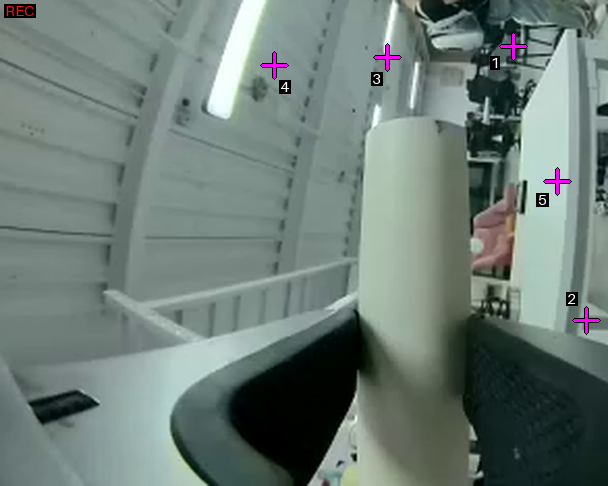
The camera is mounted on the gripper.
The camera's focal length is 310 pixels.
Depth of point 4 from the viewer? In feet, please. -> about 9.0ft
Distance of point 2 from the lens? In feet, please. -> about 2.5ft
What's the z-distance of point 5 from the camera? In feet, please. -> about 1.6ft
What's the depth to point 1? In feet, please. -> about 8.3ft
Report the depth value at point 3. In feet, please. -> about 13.7ft
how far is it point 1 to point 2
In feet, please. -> about 11.1ft
